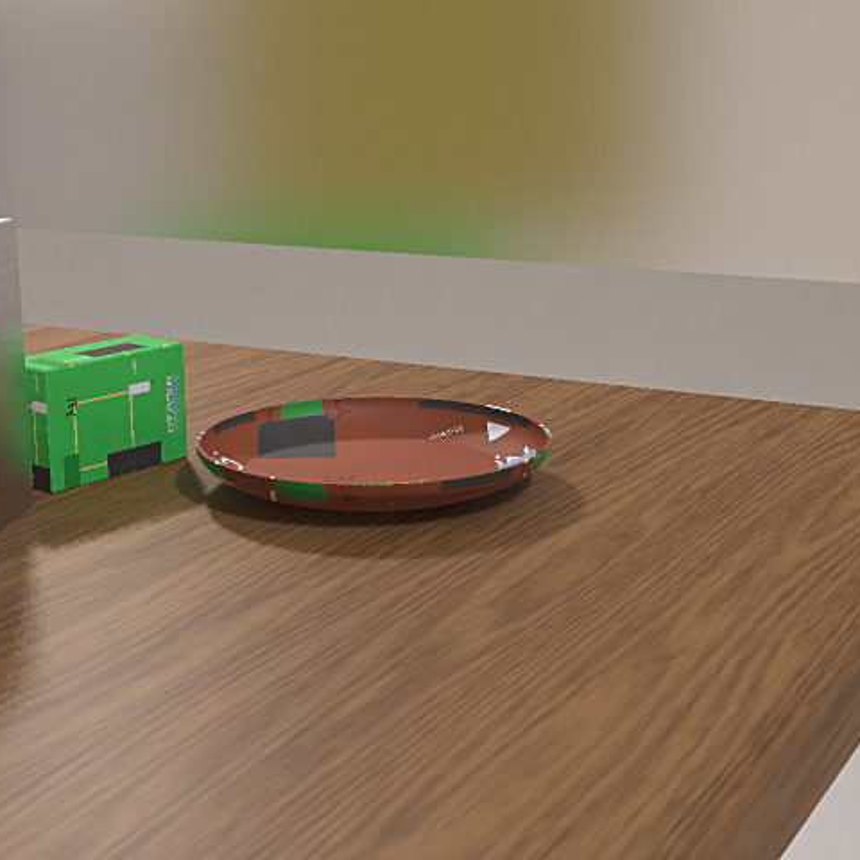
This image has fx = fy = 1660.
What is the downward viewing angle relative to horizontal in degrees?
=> 14 deg
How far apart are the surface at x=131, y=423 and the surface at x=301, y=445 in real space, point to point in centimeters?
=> 7 centimeters
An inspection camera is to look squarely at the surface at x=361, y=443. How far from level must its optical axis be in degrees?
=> 88 deg
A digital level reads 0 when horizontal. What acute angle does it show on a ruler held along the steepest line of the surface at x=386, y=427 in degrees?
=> 28 deg
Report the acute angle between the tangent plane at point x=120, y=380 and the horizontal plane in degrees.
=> 90 deg
